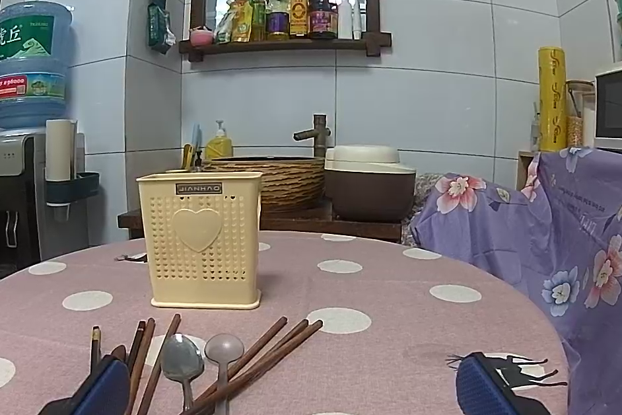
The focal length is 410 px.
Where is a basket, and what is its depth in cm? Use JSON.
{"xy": [292, 182], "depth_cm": 108.5}
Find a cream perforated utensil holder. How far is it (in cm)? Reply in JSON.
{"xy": [201, 218], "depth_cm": 44.4}
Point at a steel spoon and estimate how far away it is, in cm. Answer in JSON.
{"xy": [223, 349], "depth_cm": 35.7}
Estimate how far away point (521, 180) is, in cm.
131.4
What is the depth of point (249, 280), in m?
0.47
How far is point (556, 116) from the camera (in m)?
1.06
